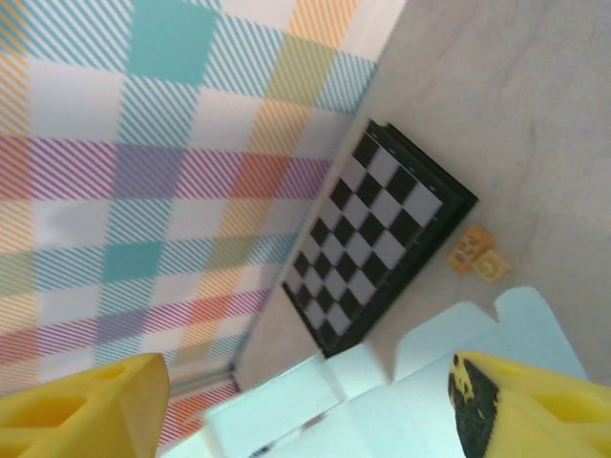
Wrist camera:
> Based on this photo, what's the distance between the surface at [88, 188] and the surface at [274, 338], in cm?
About 50.6 centimetres.
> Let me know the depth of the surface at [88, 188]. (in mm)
About 479 millimetres.
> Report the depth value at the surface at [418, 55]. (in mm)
About 505 millimetres.
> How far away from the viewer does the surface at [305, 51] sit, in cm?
About 49.3 centimetres.
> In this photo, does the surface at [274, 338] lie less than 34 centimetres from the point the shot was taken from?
No.
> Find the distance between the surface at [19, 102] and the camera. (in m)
About 0.378 metres.
